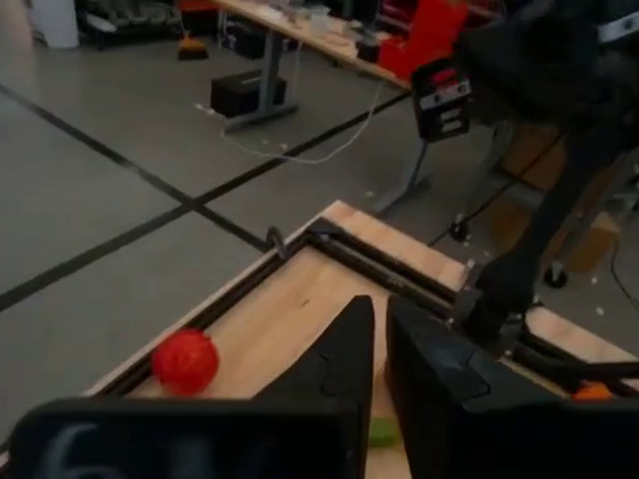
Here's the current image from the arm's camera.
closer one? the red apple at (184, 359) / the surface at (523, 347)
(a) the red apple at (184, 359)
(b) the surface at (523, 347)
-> (a) the red apple at (184, 359)
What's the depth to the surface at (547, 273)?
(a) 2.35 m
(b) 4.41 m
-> (a) 2.35 m
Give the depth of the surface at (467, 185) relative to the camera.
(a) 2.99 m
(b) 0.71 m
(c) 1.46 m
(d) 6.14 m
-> (a) 2.99 m
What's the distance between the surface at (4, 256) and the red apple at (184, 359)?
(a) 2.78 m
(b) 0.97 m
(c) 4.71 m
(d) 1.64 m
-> (d) 1.64 m
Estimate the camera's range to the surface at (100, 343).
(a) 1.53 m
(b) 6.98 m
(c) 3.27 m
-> (a) 1.53 m
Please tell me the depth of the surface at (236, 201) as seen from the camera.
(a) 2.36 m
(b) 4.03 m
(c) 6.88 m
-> (a) 2.36 m
